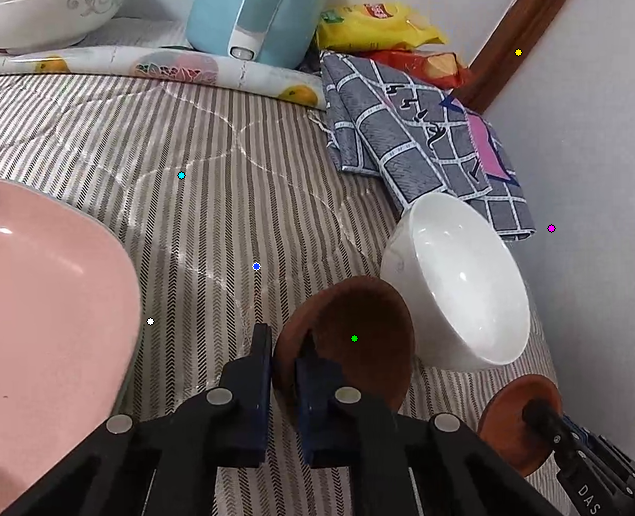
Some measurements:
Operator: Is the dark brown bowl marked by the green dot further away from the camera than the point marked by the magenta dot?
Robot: no
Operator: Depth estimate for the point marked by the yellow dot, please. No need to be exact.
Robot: 16 inches
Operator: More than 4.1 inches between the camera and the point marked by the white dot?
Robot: yes
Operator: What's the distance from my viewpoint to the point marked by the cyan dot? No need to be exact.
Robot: 8 inches
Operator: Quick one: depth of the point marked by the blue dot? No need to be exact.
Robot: 7 inches
